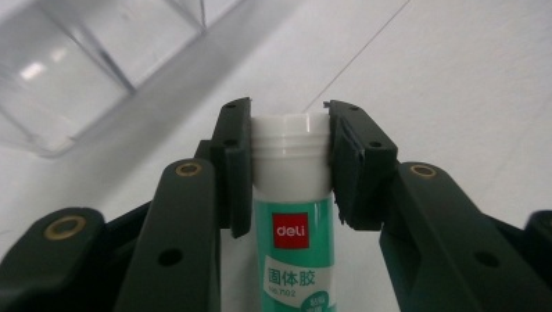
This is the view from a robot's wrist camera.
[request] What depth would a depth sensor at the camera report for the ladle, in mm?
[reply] This image doesn't seem to have a ladle in it.
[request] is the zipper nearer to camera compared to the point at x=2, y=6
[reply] I can't see the zipper here.
[request] Does this frame include the green-and-white plastic glue stick?
[reply] Yep
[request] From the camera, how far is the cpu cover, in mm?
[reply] I don't see any cpu cover in this image.
[request] how far is the point at x=122, y=32 from the point at x=207, y=42 in real life
I need it in mm.
[reply] About 36 millimetres apart.
